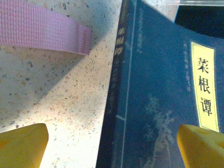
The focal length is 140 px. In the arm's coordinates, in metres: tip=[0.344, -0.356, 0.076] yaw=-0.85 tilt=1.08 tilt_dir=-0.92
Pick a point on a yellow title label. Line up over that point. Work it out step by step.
Yellow title label: at (205, 86)
Spot straight below the gripper: (45, 101)
Offset right in the picture ≈ 0.099 m
Offset up in the picture ≈ -0.006 m (as if seen from straight overhead; perspective puts the point's pixel above the landing spot)
Picture right, in the arm's axes = (cos(yaw), sin(yaw)) = (cos(-0.85), sin(-0.85)) = (0.660, -0.751)
Picture up, in the arm's axes = (-sin(yaw), cos(yaw)) = (0.751, 0.660)
Move = offset right * picture right + offset up * picture up = 0.099 * (0.660, -0.751) + (-0.006) * (0.751, 0.660) = (0.061, -0.078) m
New position = tip + move = (0.344, -0.356) + (0.061, -0.078) = (0.405, -0.434) m
Length of the move = sqrt(0.061^2 + (-0.078)^2) = 0.099 m
Lined up before moving (within 0.02 m)? 0.099 >= 0.02, so no
